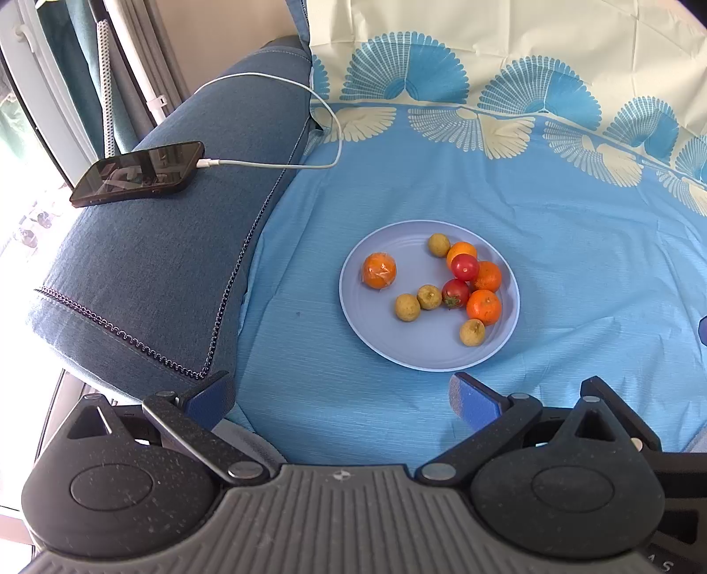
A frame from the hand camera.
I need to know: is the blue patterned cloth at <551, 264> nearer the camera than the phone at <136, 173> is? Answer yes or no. No.
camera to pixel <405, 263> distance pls That's 37.4 cm.
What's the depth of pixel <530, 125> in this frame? It's 49.7 cm away.
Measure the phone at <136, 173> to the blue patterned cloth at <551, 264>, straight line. Straight line: 49.6 cm.
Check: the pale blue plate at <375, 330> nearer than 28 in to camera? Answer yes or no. Yes.
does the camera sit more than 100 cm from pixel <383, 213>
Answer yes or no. No.
